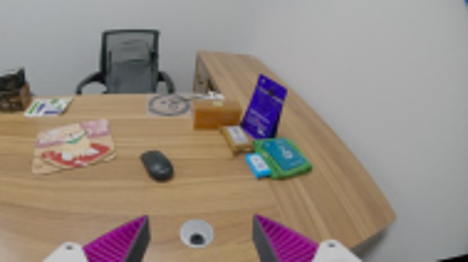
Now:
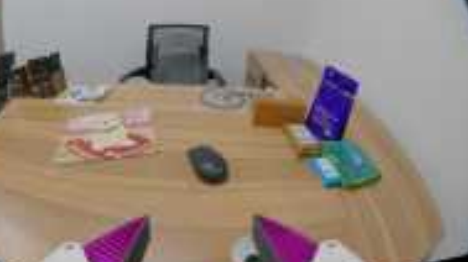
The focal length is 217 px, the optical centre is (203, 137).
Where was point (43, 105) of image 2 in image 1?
[13, 119]
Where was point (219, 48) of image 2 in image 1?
[168, 49]
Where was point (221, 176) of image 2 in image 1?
[168, 175]
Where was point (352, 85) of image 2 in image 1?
[282, 91]
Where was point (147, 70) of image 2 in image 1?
[101, 75]
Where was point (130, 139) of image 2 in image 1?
[92, 148]
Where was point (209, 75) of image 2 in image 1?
[159, 77]
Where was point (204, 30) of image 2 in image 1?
[154, 35]
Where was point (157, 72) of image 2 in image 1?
[110, 78]
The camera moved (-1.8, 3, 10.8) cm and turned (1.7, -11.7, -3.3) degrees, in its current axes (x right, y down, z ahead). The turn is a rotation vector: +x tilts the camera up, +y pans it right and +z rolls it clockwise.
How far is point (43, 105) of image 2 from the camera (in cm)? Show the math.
Same point in image 1: (13, 119)
Lens distortion: too large to triangulate
Depth ≈ 62.9 cm
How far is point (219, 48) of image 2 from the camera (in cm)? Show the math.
Same point in image 1: (168, 49)
Lens distortion: too large to triangulate
Depth ≈ 174.8 cm
